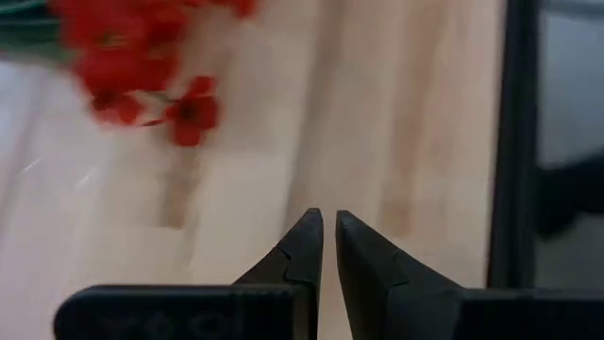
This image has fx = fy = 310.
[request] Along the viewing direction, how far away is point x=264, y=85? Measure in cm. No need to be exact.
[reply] 15
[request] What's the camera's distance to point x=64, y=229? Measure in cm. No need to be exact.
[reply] 14
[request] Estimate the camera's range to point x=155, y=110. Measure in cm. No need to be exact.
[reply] 15
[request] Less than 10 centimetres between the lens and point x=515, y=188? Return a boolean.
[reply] False
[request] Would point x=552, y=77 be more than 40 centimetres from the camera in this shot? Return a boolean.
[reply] False
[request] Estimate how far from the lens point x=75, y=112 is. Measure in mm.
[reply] 148
